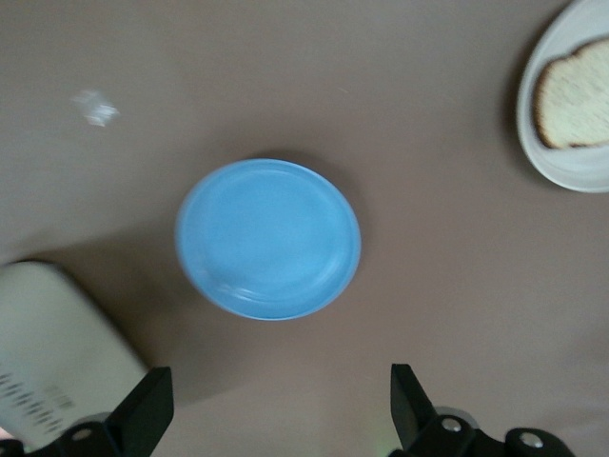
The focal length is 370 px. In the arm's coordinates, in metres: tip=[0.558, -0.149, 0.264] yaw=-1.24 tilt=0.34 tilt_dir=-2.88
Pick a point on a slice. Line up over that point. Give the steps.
Slice: at (572, 90)
Going straight down, the gripper lands at: (302, 190)
Offset right in the picture ~ 0.264 m
Offset up in the picture ~ 0.098 m
Picture right, in the arm's axes = (cos(yaw), sin(yaw)) = (cos(-1.24), sin(-1.24)) = (0.325, -0.946)
Picture up, in the arm's axes = (-sin(yaw), cos(yaw)) = (0.946, 0.325)
Move = offset right * picture right + offset up * picture up = 0.264 * (0.325, -0.946) + 0.098 * (0.946, 0.325) = (0.179, -0.218) m
Target = tip + move = (0.558, -0.149) + (0.179, -0.218) = (0.737, -0.367) m
Distance to move = sqrt(0.179**2 + (-0.218)**2) = 0.282 m
Already lined up (within 0.02 m)? 0.282 >= 0.02, so no
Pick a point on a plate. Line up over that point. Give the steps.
Plate: at (269, 242)
Going straight down, the gripper lands at: (302, 190)
Offset right in the picture ~ -0.039 m
Offset up in the picture ~ -0.063 m
Picture right, in the arm's axes = (cos(yaw), sin(yaw)) = (cos(-1.24), sin(-1.24)) = (0.325, -0.946)
Picture up, in the arm's axes = (-sin(yaw), cos(yaw)) = (0.946, 0.325)
Move = offset right * picture right + offset up * picture up = -0.039 * (0.325, -0.946) + (-0.063) * (0.946, 0.325) = (-0.072, 0.016) m
Target = tip + move = (0.558, -0.149) + (-0.072, 0.016) = (0.486, -0.133) m
Distance to move = sqrt((-0.072)**2 + 0.016**2) = 0.074 m
Already lined up (within 0.02 m)? 0.074 >= 0.02, so no
